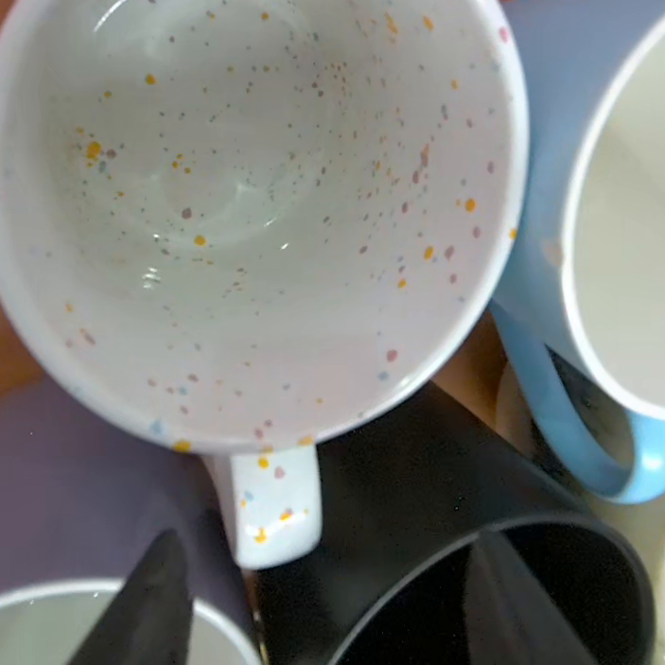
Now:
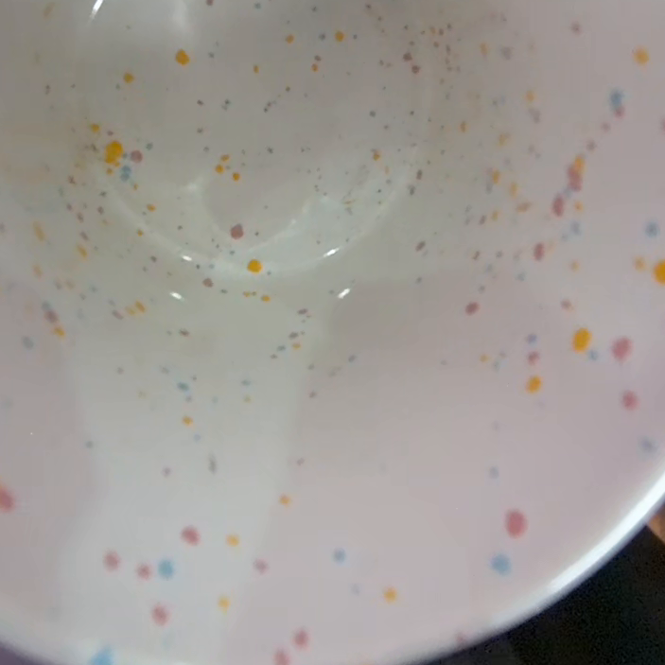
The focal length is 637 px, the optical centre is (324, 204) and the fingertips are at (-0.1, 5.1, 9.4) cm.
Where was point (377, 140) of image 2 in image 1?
[293, 145]
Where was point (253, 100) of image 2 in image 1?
[202, 113]
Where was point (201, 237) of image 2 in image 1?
[159, 218]
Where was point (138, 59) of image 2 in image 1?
[116, 80]
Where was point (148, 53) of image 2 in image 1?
[123, 76]
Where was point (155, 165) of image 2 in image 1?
[125, 161]
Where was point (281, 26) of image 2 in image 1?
[224, 60]
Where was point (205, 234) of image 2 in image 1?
[162, 215]
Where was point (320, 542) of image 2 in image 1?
[274, 381]
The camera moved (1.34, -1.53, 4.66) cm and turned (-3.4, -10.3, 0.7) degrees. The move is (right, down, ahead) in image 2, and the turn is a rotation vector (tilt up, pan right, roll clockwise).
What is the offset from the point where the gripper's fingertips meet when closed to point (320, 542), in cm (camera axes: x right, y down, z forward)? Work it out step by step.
Same point in image 1: (274, 381)
Lens distortion: small
With the camera's turn undone = (274, 381) rotated by (3.4, 10.3, -0.7) degrees = (391, 341)
Parallax in y = 341 - 542 = -201 px
Pixels from centre = 341 - 204 = 137 px
Depth = (focal length * move down - pixels from centre * move ahead) / parallax = (637 * (-1.53) - 137 * 4.66) / (-201) = (-974.61 - 638.42) / (-201) = -1613.03 / (-201) = 8.0 cm
Right of the camera ≈ 0.0 cm
Down from the camera ≈ 4.0 cm
From the fingertips = (right, down, depth) - fingertips = (0.0, 4.0, 8.0) - (-0.1, 5.1, 9.4) = (0.1, -1.1, -1.4) cm
If I closed now, would that point be between the fingertips? maybe
